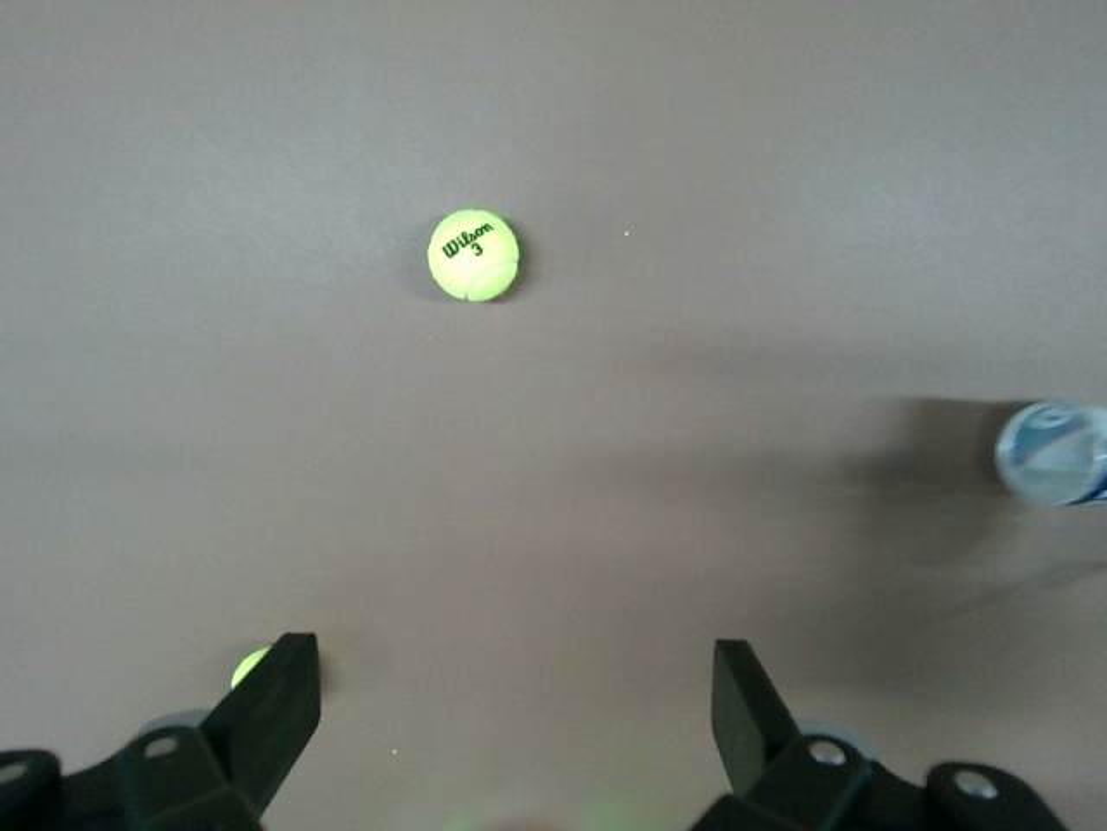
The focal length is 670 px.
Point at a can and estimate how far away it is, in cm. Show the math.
Position in the image: (1055, 454)
Endpoints: (1049, 402), (1049, 504)
Apparent size = 504 - 402 = 102 px
Physical size: about 8.6 cm
Distance from the camera = focal length * physical size / apparent size = 670 * 8.6 / 102 = 56.5 cm
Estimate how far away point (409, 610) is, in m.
0.622
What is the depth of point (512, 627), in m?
0.624
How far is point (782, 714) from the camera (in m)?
0.118
